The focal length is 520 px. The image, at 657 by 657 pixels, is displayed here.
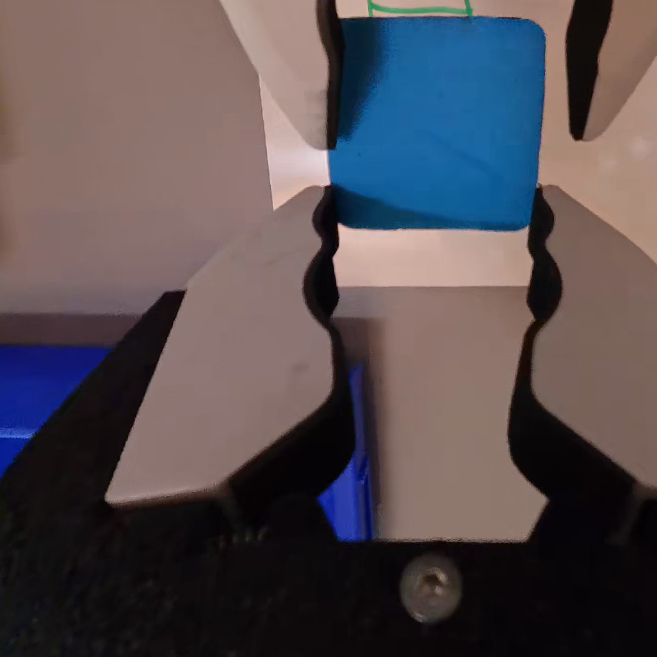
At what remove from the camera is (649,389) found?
0.068 metres

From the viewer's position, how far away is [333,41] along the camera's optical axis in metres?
0.087

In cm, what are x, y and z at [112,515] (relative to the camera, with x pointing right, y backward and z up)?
(-2.3, -7.0, -2.0)

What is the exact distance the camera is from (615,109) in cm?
9.2

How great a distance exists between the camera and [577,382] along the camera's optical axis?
2.78 inches

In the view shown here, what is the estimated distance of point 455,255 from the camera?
28.8 cm

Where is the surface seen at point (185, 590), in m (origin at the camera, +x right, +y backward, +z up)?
(-0.012, -0.058, -0.023)

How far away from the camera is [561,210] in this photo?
10.2 centimetres

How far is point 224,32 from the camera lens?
10.59 inches

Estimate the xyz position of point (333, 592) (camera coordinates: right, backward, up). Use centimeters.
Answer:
(0.2, -5.5, -2.4)

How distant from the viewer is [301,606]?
5.5 centimetres

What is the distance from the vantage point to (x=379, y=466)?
14.51 inches
